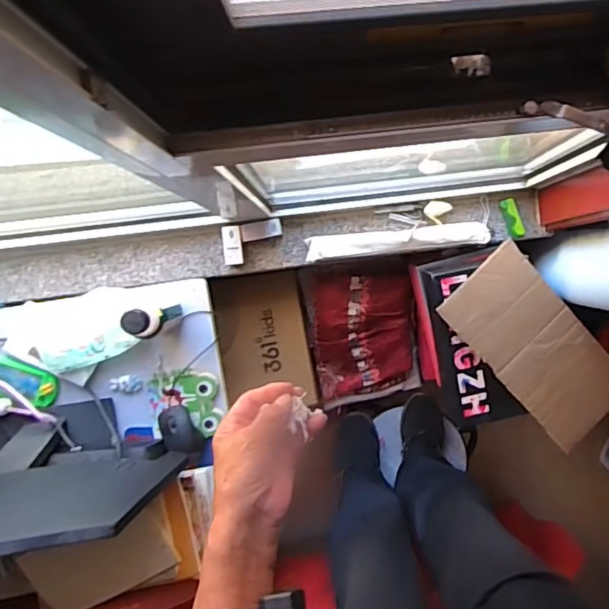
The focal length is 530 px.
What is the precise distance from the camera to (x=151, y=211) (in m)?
1.06

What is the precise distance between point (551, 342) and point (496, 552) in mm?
398

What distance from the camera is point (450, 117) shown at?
18.70 inches

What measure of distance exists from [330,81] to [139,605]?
0.92 meters

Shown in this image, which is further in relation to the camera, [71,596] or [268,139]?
[71,596]

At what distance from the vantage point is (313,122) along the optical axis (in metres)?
0.48

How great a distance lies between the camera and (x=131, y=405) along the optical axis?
104.8 cm

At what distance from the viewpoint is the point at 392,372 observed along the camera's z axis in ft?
4.14

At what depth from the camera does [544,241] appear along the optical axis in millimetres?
1050

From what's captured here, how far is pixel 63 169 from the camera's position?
1.11 meters

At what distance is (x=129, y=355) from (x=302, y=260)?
1.162 ft

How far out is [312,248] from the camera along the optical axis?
1.03 m

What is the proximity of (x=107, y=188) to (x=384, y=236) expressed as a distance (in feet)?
1.75

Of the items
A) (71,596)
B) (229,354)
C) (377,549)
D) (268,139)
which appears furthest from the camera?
(229,354)

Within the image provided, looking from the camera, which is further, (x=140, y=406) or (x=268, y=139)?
(x=140, y=406)

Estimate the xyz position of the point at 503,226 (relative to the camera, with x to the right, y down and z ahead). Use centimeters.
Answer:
(40.4, -15.9, 102.8)

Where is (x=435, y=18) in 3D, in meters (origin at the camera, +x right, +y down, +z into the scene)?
(0.113, -0.249, 0.436)

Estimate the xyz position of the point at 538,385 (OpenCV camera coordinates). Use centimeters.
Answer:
(44.4, 15.4, 97.0)

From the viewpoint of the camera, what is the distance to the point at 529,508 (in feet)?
5.17

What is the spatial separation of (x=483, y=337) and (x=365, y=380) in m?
0.37

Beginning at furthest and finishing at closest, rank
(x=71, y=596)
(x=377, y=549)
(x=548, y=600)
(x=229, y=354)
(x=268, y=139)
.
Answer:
1. (x=229, y=354)
2. (x=71, y=596)
3. (x=377, y=549)
4. (x=548, y=600)
5. (x=268, y=139)

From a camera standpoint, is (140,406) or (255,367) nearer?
(140,406)

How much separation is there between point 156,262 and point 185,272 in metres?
0.06
